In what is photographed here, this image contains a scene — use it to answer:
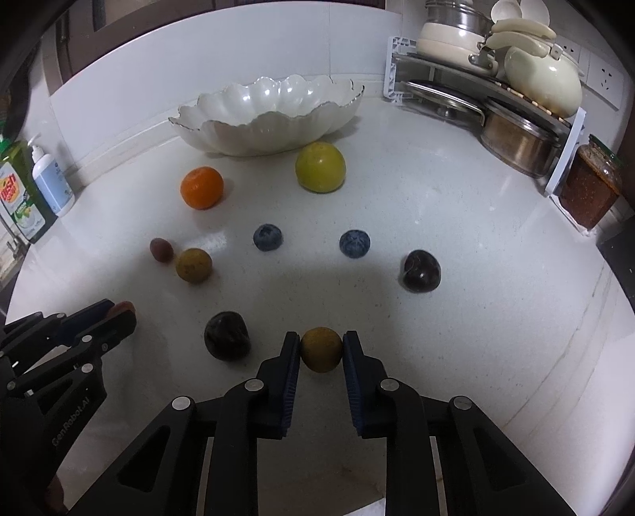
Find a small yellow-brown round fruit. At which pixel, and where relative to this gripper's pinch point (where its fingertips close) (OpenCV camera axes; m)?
[320,349], offset (-0.001, -0.001, -0.019)

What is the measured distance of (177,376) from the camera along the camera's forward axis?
0.128 meters

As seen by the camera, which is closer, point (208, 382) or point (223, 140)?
point (208, 382)

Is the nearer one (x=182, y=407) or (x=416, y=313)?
(x=182, y=407)

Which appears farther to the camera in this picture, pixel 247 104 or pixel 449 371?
pixel 247 104

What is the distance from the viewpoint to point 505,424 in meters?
0.101

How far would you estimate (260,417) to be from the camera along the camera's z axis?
0.221 ft

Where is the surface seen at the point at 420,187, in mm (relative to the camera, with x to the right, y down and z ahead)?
(106, -91, 237)

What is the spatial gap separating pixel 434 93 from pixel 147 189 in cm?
50.0

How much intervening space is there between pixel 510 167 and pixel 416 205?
27.3 cm

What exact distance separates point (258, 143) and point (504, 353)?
302mm

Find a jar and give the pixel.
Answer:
(590,187)

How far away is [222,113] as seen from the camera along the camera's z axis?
34.3 centimetres

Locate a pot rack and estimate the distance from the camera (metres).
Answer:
(492, 99), 0.256 metres

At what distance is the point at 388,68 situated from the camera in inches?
14.55

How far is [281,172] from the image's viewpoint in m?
0.253

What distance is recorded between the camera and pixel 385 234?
195 mm

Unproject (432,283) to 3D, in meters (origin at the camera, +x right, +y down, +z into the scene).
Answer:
(0.073, 0.007, 0.149)

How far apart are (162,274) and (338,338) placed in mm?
157

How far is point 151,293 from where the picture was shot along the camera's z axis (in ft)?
0.539
